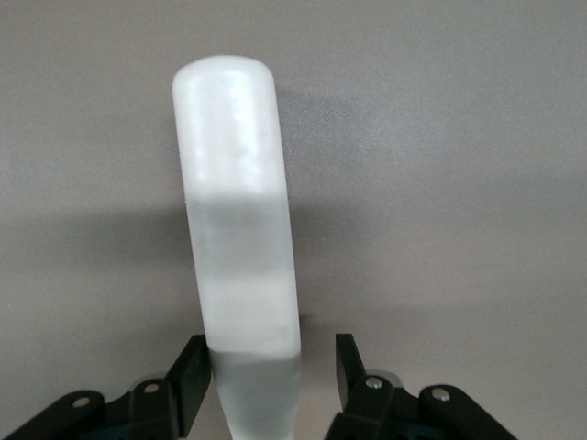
> What's the camera depth reading for the spot at (180,93), in m?
0.130 m
> Is the spot at (19,253) more distant from the camera than 0.37 m?
no
> Please report the distance between the lens and the spot at (516,330). Answer in m.
0.191 m
